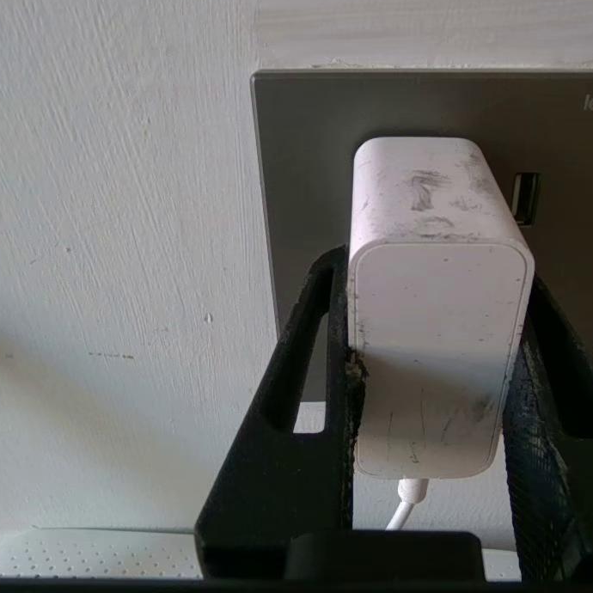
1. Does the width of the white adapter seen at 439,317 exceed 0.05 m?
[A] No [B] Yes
A
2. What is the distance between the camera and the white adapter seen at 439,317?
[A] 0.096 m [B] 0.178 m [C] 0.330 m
A
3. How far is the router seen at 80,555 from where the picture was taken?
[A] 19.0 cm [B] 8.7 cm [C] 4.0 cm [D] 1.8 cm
A
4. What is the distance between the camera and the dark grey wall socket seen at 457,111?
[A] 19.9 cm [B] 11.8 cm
B
